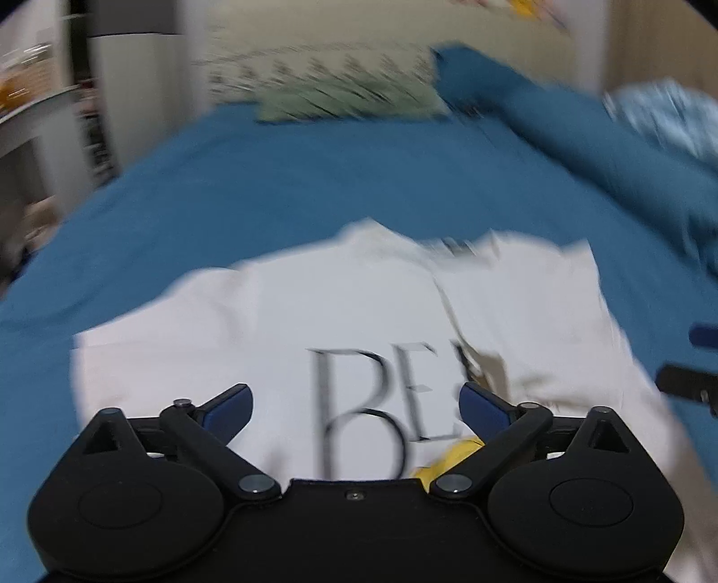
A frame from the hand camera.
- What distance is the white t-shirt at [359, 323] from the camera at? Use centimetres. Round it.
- 29cm
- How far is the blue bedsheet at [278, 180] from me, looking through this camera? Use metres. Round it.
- 0.54m
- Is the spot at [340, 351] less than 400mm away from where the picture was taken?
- yes
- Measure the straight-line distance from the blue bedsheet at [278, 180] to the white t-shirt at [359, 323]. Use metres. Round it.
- 0.38m
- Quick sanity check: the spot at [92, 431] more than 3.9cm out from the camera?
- yes
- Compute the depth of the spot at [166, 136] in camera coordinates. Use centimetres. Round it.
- 111cm
